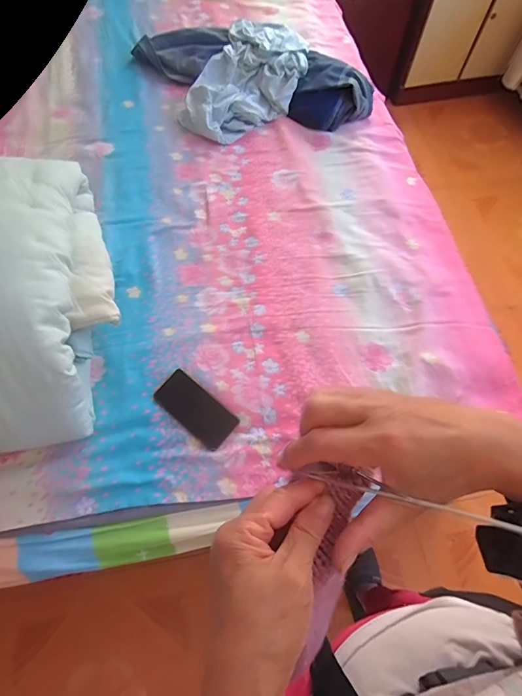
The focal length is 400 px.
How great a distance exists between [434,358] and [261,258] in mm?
432

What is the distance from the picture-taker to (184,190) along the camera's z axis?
1.024 m

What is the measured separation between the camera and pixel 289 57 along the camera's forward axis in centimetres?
110.5

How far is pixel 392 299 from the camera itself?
0.876 metres

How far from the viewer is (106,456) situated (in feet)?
2.418

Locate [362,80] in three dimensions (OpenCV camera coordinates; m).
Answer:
(0.276, -0.730, 1.102)

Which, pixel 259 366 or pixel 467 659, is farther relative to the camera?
pixel 259 366

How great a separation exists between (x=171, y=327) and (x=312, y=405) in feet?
2.042

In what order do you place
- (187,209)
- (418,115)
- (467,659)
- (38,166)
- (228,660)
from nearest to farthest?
(228,660)
(467,659)
(38,166)
(187,209)
(418,115)

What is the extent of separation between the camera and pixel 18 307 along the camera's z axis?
60.3 cm

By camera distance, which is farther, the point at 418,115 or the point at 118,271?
the point at 418,115

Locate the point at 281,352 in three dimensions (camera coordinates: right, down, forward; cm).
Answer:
(4.2, 1.0, 82.6)

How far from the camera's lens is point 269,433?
29.92 inches

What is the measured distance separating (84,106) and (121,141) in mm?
214

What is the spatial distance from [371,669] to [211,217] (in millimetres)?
903

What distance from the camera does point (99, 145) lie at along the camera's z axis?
107.5cm

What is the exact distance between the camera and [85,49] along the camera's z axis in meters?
1.265

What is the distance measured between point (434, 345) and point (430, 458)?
0.635 metres

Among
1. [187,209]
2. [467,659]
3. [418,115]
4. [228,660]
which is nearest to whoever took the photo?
[228,660]

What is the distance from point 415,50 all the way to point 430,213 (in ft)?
4.247

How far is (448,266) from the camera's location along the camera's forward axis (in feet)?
3.033

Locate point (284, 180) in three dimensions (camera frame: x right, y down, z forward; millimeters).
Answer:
(61, -430, 1037)

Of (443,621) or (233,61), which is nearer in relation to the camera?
(443,621)
